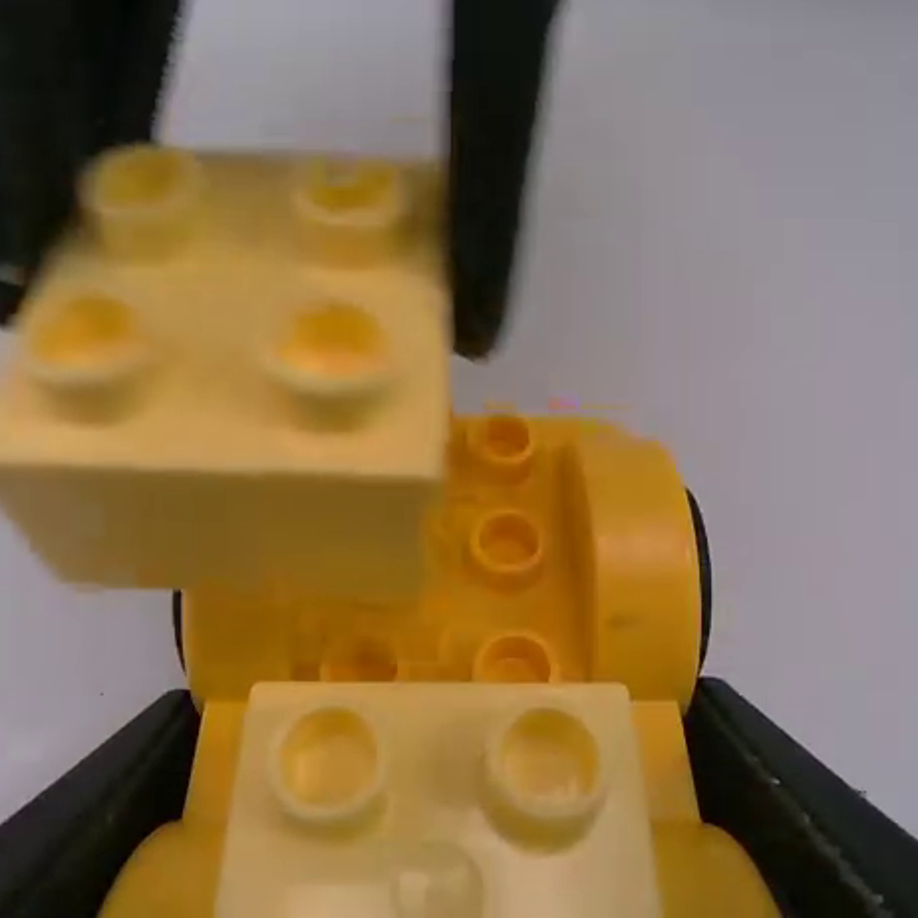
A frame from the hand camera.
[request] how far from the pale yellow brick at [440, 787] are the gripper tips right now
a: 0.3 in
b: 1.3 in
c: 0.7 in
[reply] b
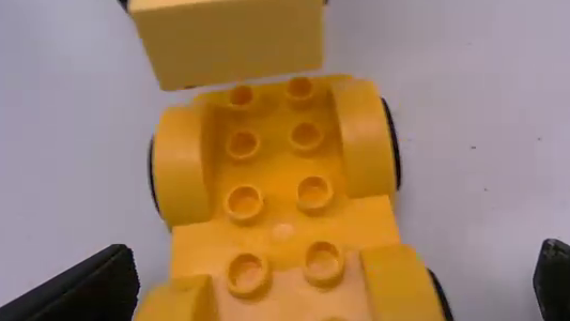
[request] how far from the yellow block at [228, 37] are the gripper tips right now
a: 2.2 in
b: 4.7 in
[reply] a
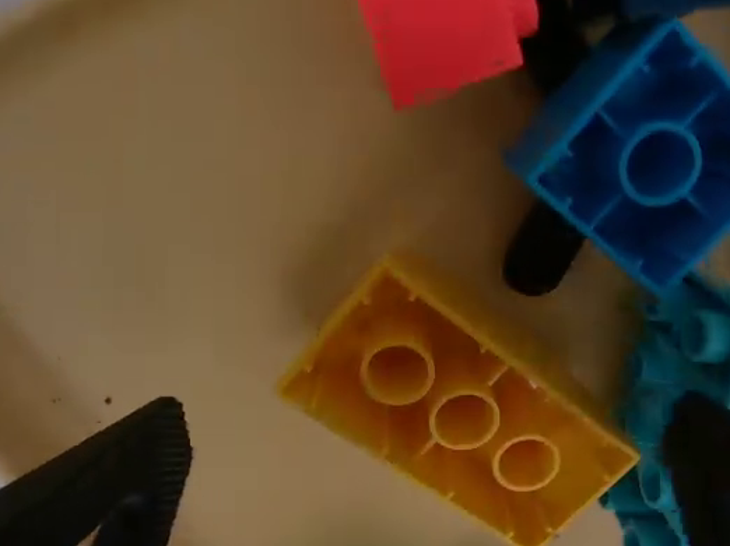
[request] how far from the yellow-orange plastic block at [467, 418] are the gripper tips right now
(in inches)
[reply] 0.8 in.
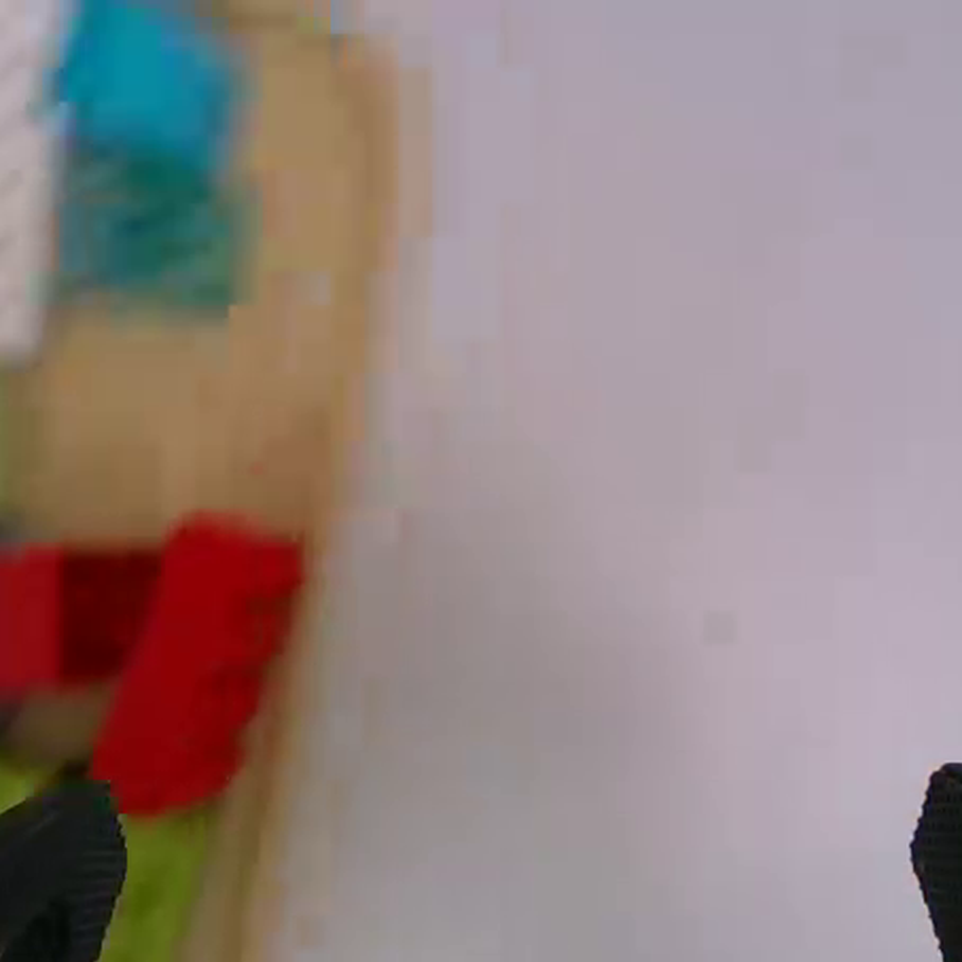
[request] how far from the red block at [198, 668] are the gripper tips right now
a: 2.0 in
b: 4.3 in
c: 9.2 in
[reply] b
